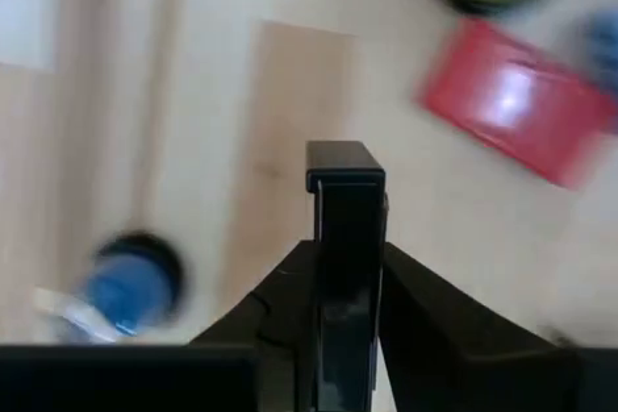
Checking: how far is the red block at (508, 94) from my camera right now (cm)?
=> I'd estimate 14.7 centimetres.
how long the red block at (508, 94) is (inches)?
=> I'd guess 2.4 inches.
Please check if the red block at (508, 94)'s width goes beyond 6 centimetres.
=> No
